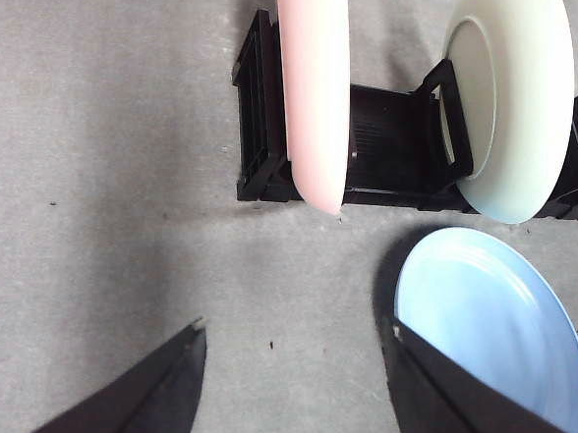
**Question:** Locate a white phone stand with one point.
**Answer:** I can't tell, because I don't see any white phone stand.

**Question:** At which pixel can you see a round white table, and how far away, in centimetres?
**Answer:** No round white table in view, so I can't say.

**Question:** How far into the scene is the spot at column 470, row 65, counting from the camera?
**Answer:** 33.4 cm

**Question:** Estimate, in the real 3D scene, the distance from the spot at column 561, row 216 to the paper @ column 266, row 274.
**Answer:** The camera can't see the paper from here.

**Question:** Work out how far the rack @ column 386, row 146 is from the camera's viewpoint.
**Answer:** 42.0 cm

